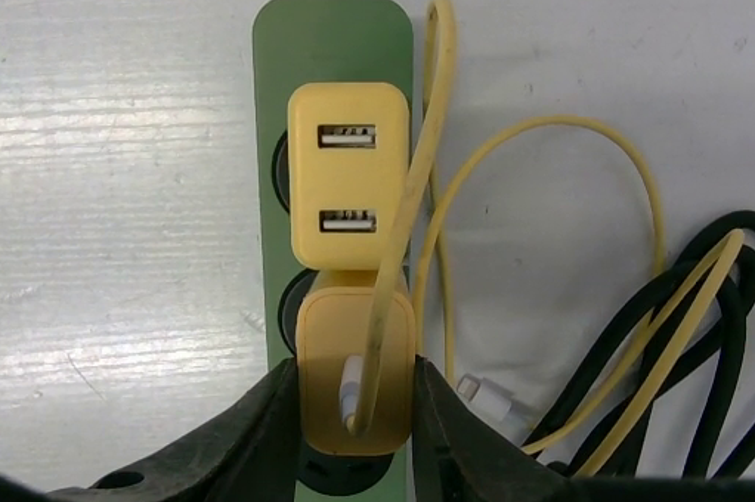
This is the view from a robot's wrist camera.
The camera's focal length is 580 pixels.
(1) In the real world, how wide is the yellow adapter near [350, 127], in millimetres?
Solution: roughly 24 millimetres
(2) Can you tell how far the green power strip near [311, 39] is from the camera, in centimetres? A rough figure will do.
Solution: roughly 16 centimetres
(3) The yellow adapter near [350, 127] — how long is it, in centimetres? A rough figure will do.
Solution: roughly 4 centimetres
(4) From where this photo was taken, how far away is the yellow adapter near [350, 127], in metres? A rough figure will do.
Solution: roughly 0.12 metres
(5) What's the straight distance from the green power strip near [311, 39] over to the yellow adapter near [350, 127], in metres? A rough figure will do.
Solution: roughly 0.05 metres
